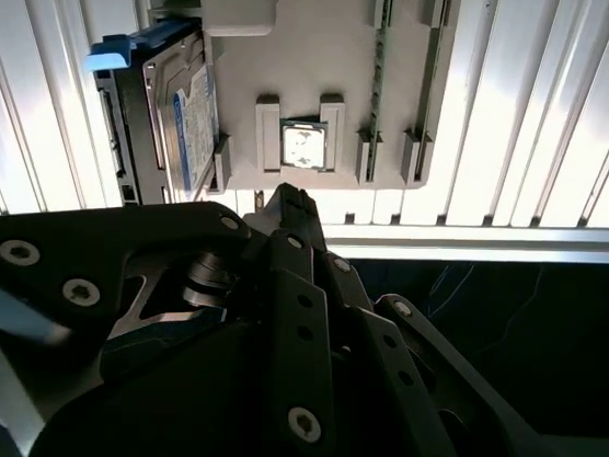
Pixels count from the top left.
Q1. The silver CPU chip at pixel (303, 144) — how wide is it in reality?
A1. 3.1 cm

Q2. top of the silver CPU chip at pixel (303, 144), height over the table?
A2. 1.9 cm

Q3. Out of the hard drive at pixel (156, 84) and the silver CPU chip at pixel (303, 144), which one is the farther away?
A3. the silver CPU chip

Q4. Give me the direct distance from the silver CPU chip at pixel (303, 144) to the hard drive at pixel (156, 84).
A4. 16.4 cm

